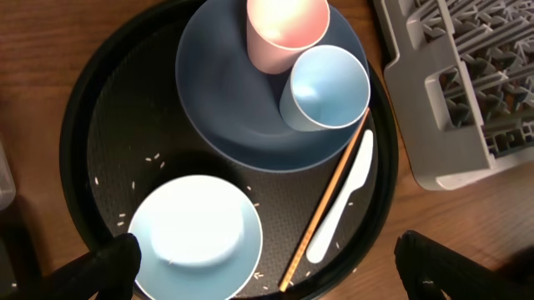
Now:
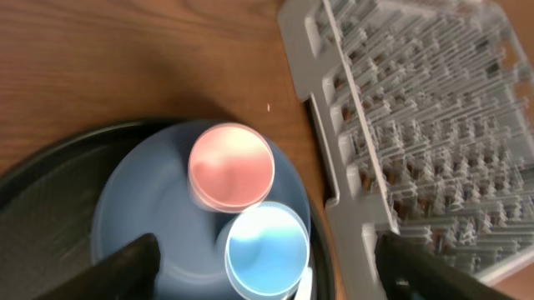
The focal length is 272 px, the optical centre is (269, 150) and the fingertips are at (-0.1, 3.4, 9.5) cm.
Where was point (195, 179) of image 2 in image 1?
[254, 24]
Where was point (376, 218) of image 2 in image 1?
[442, 65]
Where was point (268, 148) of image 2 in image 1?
out of view
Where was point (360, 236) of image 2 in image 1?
[422, 85]
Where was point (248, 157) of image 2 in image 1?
[301, 10]
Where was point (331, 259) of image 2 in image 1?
[393, 117]
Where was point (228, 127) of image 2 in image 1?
out of view
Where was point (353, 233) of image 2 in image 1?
[415, 85]
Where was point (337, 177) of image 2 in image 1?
[396, 35]
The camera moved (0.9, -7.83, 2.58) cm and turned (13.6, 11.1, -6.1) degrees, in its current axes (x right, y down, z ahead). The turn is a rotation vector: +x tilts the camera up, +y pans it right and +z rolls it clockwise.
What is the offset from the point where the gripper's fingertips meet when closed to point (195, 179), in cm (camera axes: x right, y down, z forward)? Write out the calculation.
In image 1: (254, 24)
Lens distortion: small
With the camera's turn undone = (254, 24) rotated by (-13.6, -11.1, 6.1) degrees = (213, 90)
Disparity in y = 90 − 179 = -89 px
Pixels from centre = 90 − 150 = -60 px
Depth = (focal length × move down − pixels from centre × move ahead) ÷ disparity = (272 × (-7.83) − (-60) × 2.58) ÷ (-89) = (-2129.76 − (-154.8)) ÷ (-89) = -1974.96 ÷ (-89) = 22.2 cm
Right of the camera = (x − centre x) × depth ÷ focal length = (195 − 269) × 22.2 ÷ 272 = -6.0 cm
Down from the camera = (y − centre y) × depth ÷ focal length = (179 − 150) × 22.2 ÷ 272 = 2.4 cm
Offset = (right, down, depth) − fingertips = (-6.0, 2.4, 22.2) − (-0.1, 3.4, 9.5) = (-5.9, -1.0, 12.7) cm
Is that point where the fingertips would close? no
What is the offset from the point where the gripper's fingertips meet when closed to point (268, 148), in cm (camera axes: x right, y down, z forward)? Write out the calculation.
In image 1: out of view, so can't triangulate
Estimated depth ≈ 25.2 cm
Right of the camera = (x − centre x) × depth ÷ focal length = (268 − 269) × 25.2 ÷ 272 = -0.1 cm
Down from the camera = (y − centre y) × depth ÷ focal length = (148 − 150) × 25.2 ÷ 272 = -0.2 cm
Offset = (right, down, depth) − fingertips = (-0.1, -0.2, 25.2) − (-0.1, 3.4, 9.5) = (0.0, -3.6, 15.7) cm
Is that point where the fingertips would close? no
